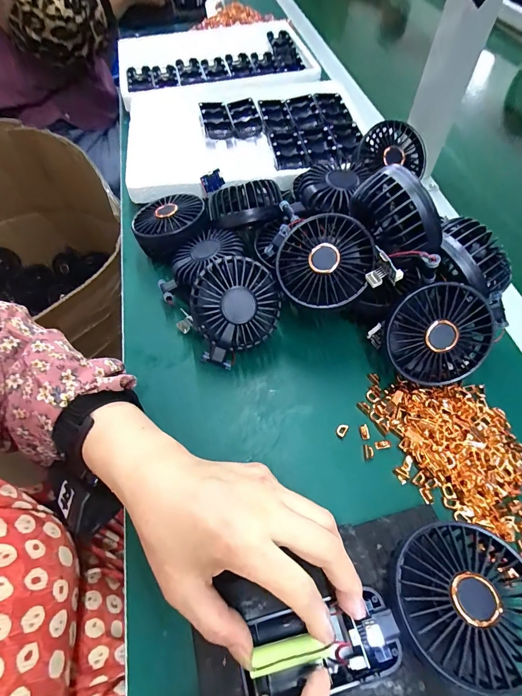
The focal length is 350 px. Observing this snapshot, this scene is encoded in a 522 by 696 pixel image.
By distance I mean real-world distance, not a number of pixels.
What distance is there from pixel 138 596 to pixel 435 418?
281mm

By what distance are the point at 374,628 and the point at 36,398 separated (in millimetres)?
272

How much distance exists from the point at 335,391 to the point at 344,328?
8.2cm

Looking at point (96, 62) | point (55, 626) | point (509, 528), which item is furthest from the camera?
point (96, 62)

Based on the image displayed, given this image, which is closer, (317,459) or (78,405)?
(78,405)

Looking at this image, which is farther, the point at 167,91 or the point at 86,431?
the point at 167,91

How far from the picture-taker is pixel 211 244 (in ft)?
1.28

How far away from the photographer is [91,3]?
1366 mm

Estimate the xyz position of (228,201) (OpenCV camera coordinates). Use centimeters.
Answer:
(-3.8, -16.3, 41.4)

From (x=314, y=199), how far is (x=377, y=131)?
0.19 metres

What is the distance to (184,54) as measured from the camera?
1.08 meters

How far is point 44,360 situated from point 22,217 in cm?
116.7

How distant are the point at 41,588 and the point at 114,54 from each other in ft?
5.81

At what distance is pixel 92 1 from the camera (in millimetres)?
1369

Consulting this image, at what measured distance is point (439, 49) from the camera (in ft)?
1.56

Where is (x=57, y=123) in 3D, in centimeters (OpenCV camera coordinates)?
(-68.6, -74.4, 122.7)

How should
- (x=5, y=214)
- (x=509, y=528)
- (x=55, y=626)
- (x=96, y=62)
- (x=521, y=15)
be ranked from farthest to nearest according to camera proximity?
(x=96, y=62)
(x=5, y=214)
(x=521, y=15)
(x=509, y=528)
(x=55, y=626)

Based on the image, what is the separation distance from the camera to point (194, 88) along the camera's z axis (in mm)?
730

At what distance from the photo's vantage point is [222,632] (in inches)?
7.29

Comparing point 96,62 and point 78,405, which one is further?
point 96,62

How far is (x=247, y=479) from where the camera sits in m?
0.21

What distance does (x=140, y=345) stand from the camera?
0.37 metres

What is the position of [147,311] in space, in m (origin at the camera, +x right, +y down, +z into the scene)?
(-0.130, -0.039, 0.398)
